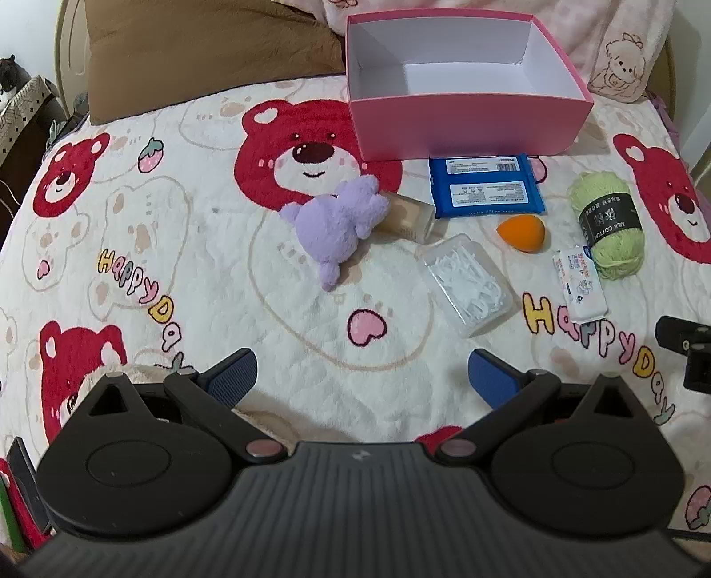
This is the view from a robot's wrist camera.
The green yarn ball near (x=609, y=222) lies at a distance from the open pink box near (x=471, y=127) of about 7.1 inches.
The segment joining the beige bottle near (x=409, y=214) and the brown pillow near (x=200, y=49) has a length of 18.2 inches.
The range from the camera to the point at (x=197, y=230) is 15.1 inches.
The vector from the cream blanket near (x=222, y=249) to the orange sponge near (x=525, y=232) has a length of 13.1 inches.
The small tissue pack near (x=580, y=285) is at a depth of 11.1 inches.
Straight-line distance, the small tissue pack near (x=580, y=285) to the point at (x=197, y=230): 17.5 inches.
The blue wipes pack near (x=485, y=187) and the purple plush near (x=333, y=222) sit about 6.9 inches from each other.
